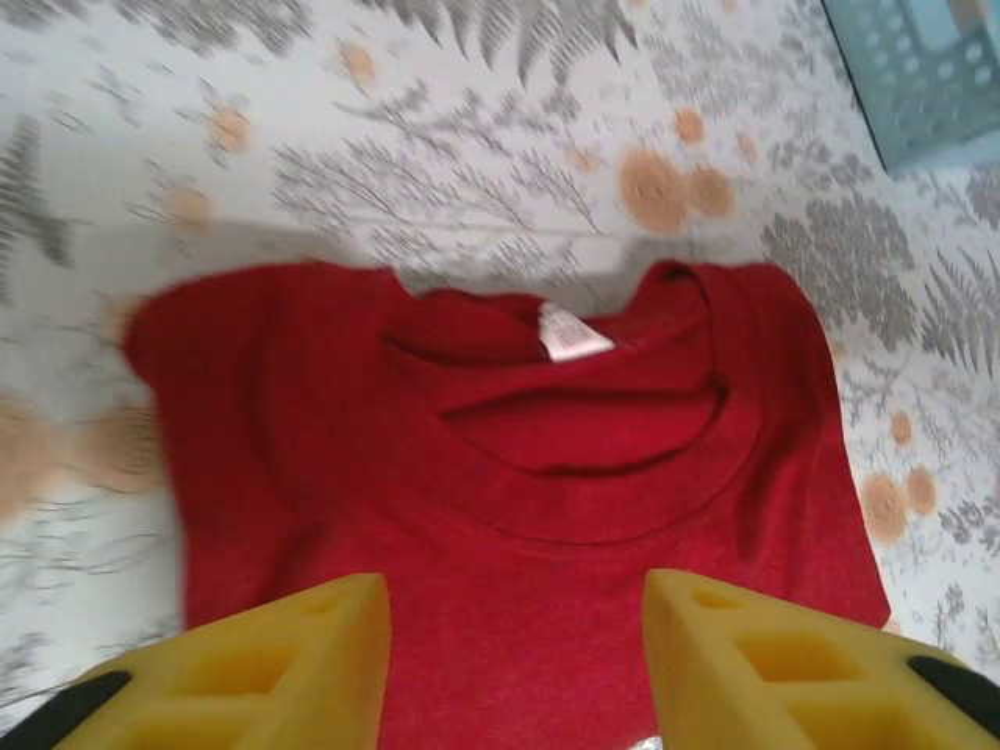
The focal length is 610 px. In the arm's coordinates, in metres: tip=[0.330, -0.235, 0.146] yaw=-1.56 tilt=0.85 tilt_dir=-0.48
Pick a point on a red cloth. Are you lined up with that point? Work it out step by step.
Red cloth: pixel (360, 425)
Spot straight below the gripper: (335, 573)
Offset right in the image ≈ -0.007 m, after correcting for the viewing angle (in raw pixels, the point is right of the landing spot)
Offset up in the image ≈ 0.041 m
Image right, in the arm's axes = (cos(yaw), sin(yaw)) = (cos(-1.56), sin(-1.56)) = (0.011, -1.000)
Image up, in the arm's axes = (-sin(yaw), cos(yaw)) = (1.000, 0.011)
Move = offset right * image right + offset up * image up = -0.007 * (0.011, -1.000) + 0.041 * (1.000, 0.011) = (0.041, 0.007) m
New position = tip + move = (0.330, -0.235) + (0.041, 0.007) = (0.371, -0.228) m
Length of the move = sqrt(0.041^2 + 0.007^2) = 0.042 m
Lined up (within 0.02 m)? 0.042 >= 0.02, so no
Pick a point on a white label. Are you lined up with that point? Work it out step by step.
White label: pixel (567, 336)
Spot straight below the gripper: (335, 573)
Offset right in the image ≈ 0.061 m
Offset up in the image ≈ 0.075 m
Image right, in the arm's axes = (cos(yaw), sin(yaw)) = (cos(-1.56), sin(-1.56)) = (0.011, -1.000)
Image up, in the arm's axes = (-sin(yaw), cos(yaw)) = (1.000, 0.011)
Move = offset right * image right + offset up * image up = 0.061 * (0.011, -1.000) + 0.075 * (1.000, 0.011) = (0.076, -0.060) m
New position = tip + move = (0.330, -0.235) + (0.076, -0.060) = (0.406, -0.295) m
Length of the move = sqrt(0.076^2 + (-0.060)^2) = 0.097 m
Lined up (within 0.02 m)? 0.097 >= 0.02, so no
